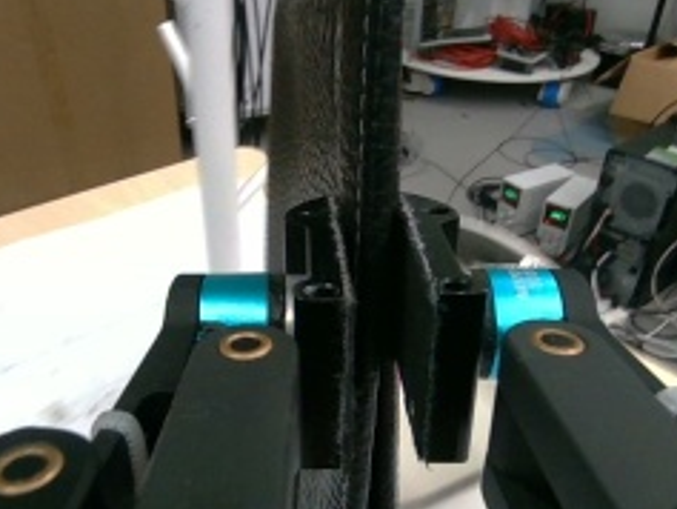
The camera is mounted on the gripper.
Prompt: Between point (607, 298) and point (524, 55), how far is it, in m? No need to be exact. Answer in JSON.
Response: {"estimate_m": 1.6}

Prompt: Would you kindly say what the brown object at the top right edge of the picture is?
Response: It appears to be an open cardboard box.

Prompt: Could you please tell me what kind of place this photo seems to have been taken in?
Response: It looks like a cluttered workshop or lab with a grey floor, cables and electronic equipment.

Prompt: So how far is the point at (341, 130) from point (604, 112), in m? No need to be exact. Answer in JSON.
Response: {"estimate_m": 2.9}

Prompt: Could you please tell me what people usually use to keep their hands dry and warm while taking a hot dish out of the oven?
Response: Oven mitts

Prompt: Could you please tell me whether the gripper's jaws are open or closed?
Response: Partly open

